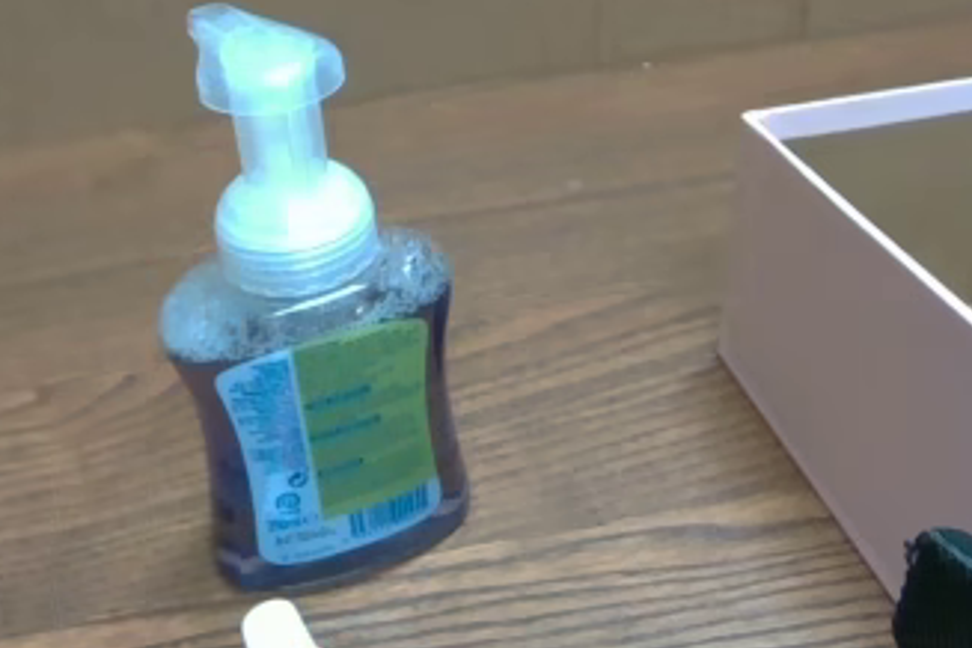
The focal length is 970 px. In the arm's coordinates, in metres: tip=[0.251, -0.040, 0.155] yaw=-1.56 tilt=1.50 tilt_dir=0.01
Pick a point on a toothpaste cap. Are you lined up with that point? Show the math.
Toothpaste cap: pixel (274, 634)
Going straight down, the gripper lands: below the image
Error right in the image: about -0.052 m
Error up in the image: about 0.105 m
Image right, in the arm's axes = (cos(yaw), sin(yaw)) = (cos(-1.56), sin(-1.56)) = (0.011, -1.000)
Image up, in the arm's axes = (-sin(yaw), cos(yaw)) = (1.000, 0.011)
Move = error right * image right + error up * image up = -0.052 * (0.011, -1.000) + 0.105 * (1.000, 0.011) = (0.104, 0.053) m
Goal = tip + move = (0.251, -0.040) + (0.104, 0.053) = (0.355, 0.013) m
Length of the move = sqrt(0.104^2 + 0.053^2) = 0.117 m
Lined up (within 0.02 m)? 0.117 >= 0.02, so no
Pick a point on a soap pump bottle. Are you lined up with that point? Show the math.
Soap pump bottle: pixel (301, 319)
Going straight down, the gripper lands: below the image
Error right in the image: about -0.039 m
Error up in the image: about 0.138 m
Image right, in the arm's axes = (cos(yaw), sin(yaw)) = (cos(-1.56), sin(-1.56)) = (0.011, -1.000)
Image up, in the arm's axes = (-sin(yaw), cos(yaw)) = (1.000, 0.011)
Move = error right * image right + error up * image up = -0.039 * (0.011, -1.000) + 0.138 * (1.000, 0.011) = (0.138, 0.041) m
Goal = tip + move = (0.251, -0.040) + (0.138, 0.041) = (0.389, 0.001) m
Length of the move = sqrt(0.138^2 + 0.041^2) = 0.144 m
Lined up (within 0.02 m)? 0.144 >= 0.02, so no
